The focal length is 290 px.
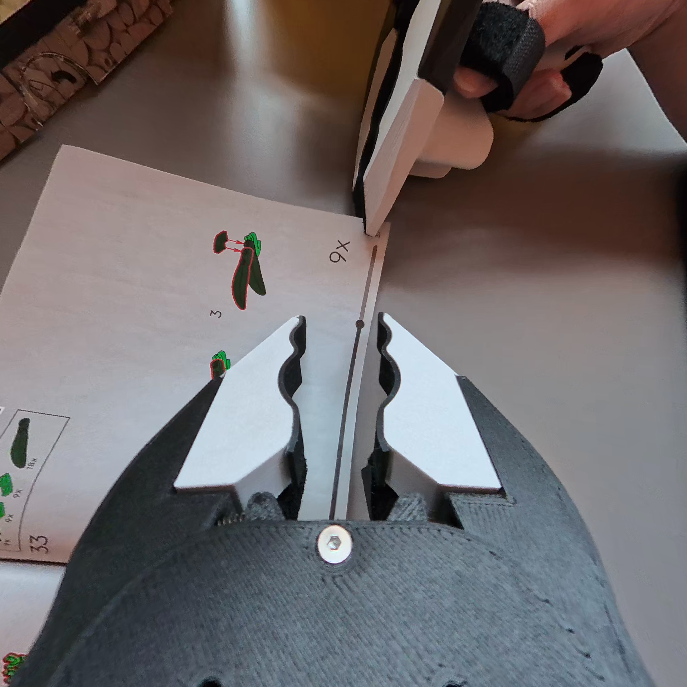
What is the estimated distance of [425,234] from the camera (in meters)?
0.176

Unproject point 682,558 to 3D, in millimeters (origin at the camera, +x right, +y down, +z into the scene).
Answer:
(202, 128, 172)

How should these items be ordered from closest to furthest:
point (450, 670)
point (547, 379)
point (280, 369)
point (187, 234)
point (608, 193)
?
point (450, 670) → point (280, 369) → point (187, 234) → point (547, 379) → point (608, 193)

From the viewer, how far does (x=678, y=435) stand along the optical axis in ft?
0.604

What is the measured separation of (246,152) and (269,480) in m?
0.175

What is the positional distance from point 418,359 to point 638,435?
0.603 ft

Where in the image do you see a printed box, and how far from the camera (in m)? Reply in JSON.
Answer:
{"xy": [55, 70], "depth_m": 0.139}

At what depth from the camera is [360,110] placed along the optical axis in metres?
0.181

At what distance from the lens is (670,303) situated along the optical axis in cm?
19.9

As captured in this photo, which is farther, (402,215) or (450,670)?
(402,215)

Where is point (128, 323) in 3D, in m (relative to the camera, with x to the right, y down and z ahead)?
(-0.105, -0.010, 0.141)

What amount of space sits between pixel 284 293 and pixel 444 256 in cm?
10.0

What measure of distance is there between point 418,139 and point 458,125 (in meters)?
0.028

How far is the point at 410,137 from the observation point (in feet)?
0.415

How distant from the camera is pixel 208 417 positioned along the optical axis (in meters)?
0.079

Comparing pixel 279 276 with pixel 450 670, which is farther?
pixel 279 276

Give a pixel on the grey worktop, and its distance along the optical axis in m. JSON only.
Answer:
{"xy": [520, 334], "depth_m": 0.177}

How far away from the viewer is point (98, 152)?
0.150 metres

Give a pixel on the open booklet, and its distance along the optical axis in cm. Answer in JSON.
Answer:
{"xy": [156, 260], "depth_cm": 14.8}

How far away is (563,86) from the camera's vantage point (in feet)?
0.505
